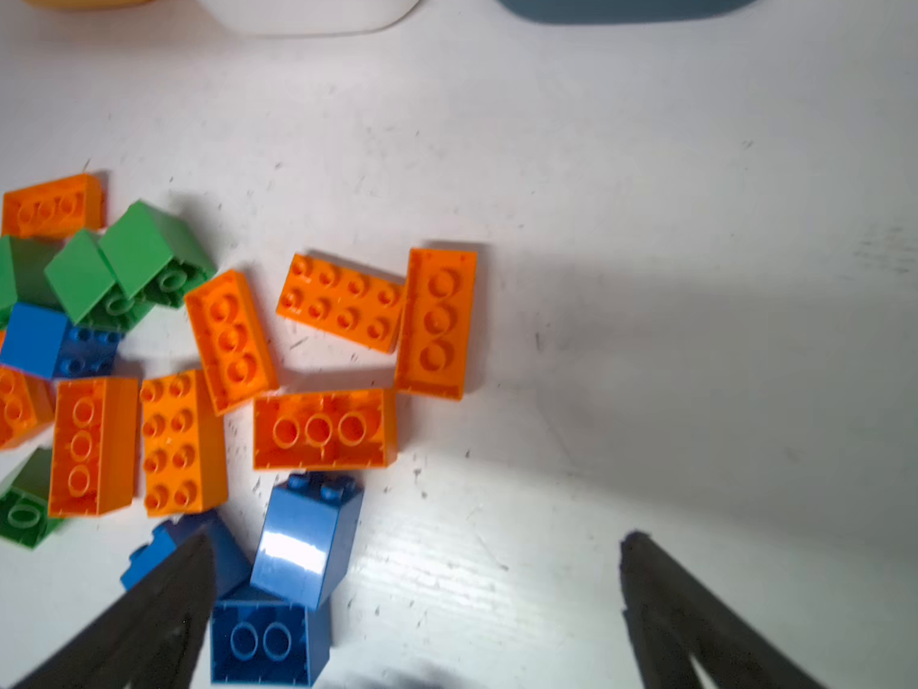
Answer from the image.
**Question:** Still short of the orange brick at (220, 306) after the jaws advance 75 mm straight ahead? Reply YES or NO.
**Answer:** YES

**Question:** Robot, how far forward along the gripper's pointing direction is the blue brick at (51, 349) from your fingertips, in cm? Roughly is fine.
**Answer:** About 12 cm along the axis.

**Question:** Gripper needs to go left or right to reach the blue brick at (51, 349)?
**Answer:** Easy: left.

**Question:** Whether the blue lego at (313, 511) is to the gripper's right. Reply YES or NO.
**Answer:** NO

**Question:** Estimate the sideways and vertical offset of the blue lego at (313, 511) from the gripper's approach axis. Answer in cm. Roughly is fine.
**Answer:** Shift 4 cm left and 5 cm down.

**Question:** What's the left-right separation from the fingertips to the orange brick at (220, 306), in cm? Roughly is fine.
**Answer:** 10 cm left or so.

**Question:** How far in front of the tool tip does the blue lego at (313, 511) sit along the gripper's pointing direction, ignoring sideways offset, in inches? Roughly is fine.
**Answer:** 2 in in the pointing direction.

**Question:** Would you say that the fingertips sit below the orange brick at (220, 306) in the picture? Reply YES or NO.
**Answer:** YES.

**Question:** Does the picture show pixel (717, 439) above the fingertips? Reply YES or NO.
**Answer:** YES.

